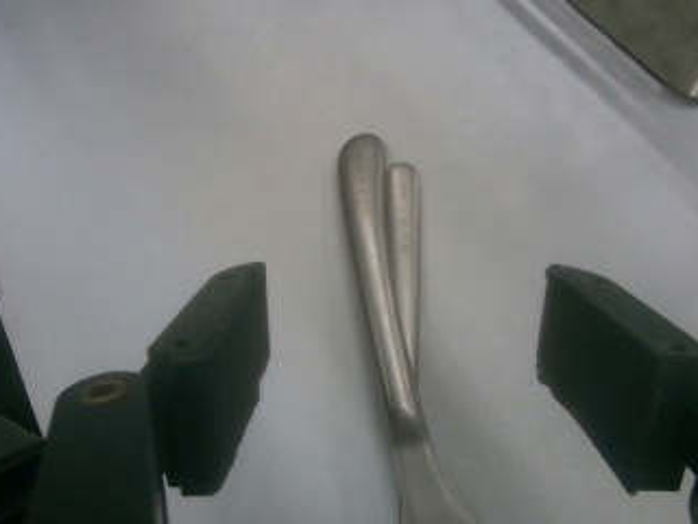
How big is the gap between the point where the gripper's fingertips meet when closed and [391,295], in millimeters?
50

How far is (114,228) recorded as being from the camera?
0.594 ft

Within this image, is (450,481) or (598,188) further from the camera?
(598,188)

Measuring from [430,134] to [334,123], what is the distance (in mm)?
39

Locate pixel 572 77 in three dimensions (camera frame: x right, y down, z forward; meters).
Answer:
(0.094, -0.078, 0.196)

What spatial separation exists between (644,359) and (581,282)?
2.3 cm

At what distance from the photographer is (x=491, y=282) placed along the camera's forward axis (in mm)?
165

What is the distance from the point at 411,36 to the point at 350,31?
1.08 inches

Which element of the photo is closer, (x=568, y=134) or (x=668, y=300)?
(x=668, y=300)

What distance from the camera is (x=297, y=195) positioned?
18.2 centimetres

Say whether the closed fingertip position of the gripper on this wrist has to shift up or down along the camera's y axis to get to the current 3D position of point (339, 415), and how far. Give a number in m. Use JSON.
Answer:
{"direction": "down", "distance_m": 0.042}

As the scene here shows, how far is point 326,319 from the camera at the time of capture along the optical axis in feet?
0.54

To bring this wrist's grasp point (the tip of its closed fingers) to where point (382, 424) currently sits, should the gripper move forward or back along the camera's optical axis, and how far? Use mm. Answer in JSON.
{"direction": "forward", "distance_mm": 38}

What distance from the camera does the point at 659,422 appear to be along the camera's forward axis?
6.6cm

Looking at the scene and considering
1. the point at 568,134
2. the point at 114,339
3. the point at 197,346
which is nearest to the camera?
the point at 197,346

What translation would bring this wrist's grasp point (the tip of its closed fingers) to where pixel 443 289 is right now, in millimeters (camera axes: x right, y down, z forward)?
(21, 3, 53)

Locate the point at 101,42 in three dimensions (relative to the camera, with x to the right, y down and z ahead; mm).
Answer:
(-113, -100, 218)

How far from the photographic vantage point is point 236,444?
0.08 meters

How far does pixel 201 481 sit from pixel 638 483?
0.07m

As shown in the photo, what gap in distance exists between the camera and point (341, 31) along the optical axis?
0.698 feet

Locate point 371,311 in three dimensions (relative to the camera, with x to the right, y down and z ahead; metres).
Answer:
(0.008, 0.016, 0.160)

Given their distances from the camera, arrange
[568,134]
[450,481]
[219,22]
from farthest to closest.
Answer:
[219,22] > [568,134] > [450,481]

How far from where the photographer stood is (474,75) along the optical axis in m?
0.20

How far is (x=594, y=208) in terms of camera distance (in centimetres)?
17.3

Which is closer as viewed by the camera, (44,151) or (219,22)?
(44,151)

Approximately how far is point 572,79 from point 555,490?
15.9 centimetres

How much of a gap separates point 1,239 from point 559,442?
0.690ft
